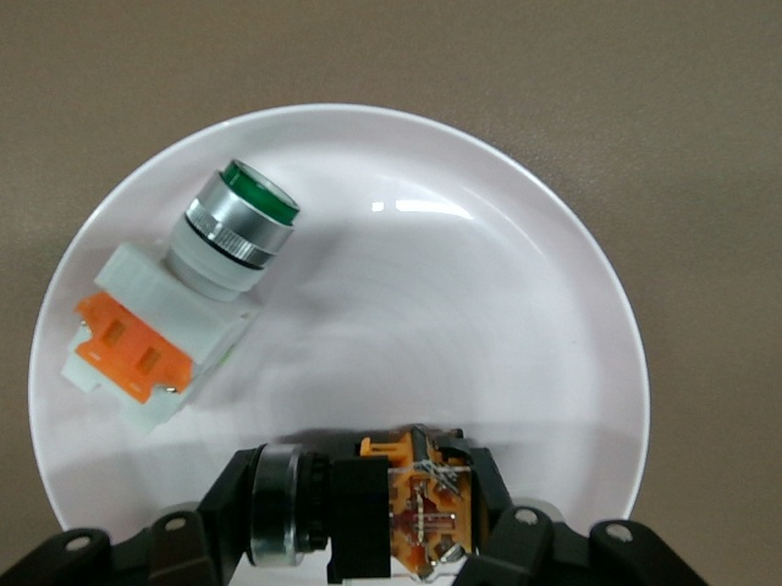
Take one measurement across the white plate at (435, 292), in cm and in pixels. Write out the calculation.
Real size ≈ 17.2 cm
Opposite edges: (37, 325), (630, 314)
Size in pixels = √((630 - 37)² + (325 - 314)²) = 593 px
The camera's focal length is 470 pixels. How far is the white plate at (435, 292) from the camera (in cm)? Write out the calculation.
Depth = focal length × real size / size in pixels = 470 × 17.2 / 593 = 13.6 cm
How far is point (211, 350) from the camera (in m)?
0.129
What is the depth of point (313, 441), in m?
0.160
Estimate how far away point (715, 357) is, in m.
0.152
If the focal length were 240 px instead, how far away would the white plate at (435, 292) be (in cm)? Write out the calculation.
Depth = focal length × real size / size in pixels = 240 × 17.2 / 593 = 7.0 cm
